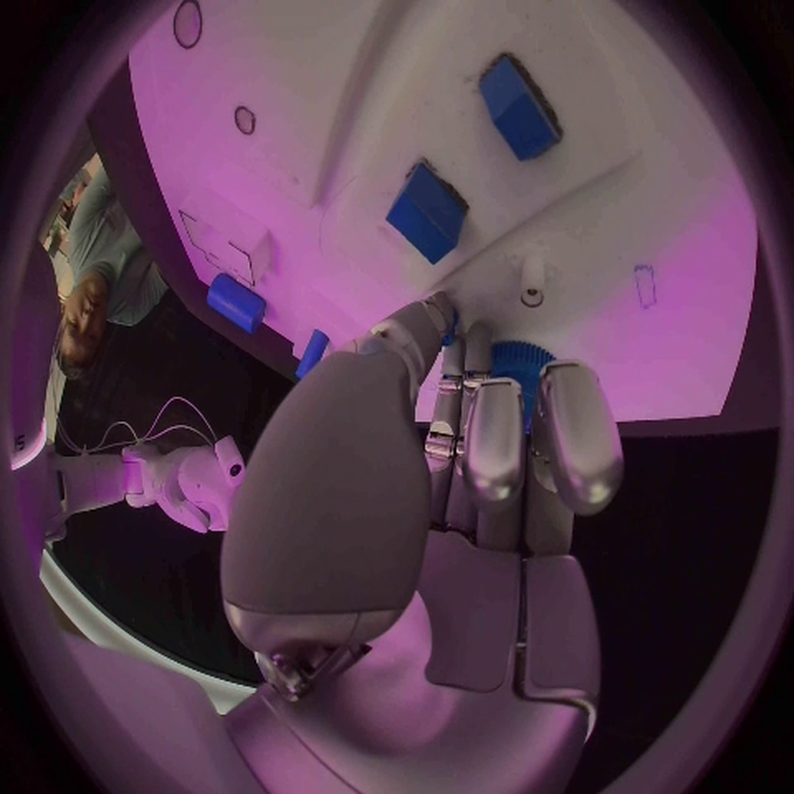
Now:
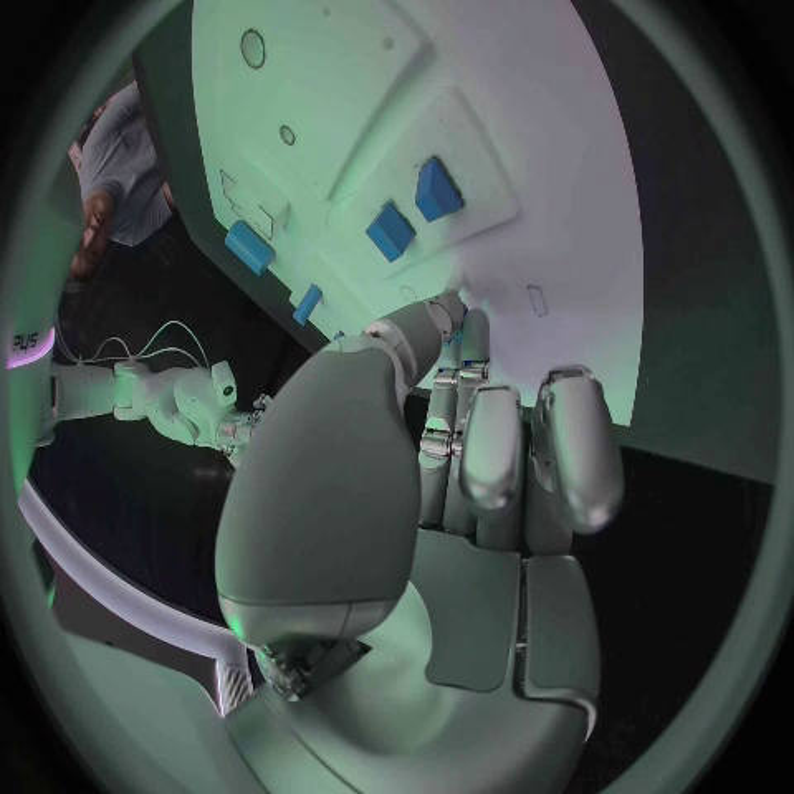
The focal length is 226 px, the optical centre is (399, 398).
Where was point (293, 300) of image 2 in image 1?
[296, 352]
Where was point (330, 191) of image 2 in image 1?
[317, 182]
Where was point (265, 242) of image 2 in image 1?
[251, 291]
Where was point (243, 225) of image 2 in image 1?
[226, 278]
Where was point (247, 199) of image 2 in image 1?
[216, 240]
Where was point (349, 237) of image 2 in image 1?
[356, 247]
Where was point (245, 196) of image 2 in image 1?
[213, 235]
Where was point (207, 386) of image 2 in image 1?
[213, 466]
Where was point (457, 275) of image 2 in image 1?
[537, 269]
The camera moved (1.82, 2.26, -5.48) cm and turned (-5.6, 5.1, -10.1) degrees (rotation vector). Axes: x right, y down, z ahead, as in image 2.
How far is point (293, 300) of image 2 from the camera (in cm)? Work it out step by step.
In image 1: (296, 352)
Lens distortion: too large to triangulate
Estimated depth ≈ 31.8 cm
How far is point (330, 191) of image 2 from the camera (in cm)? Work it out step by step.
In image 1: (317, 182)
Lens distortion: too large to triangulate
Estimated depth ≈ 11.8 cm
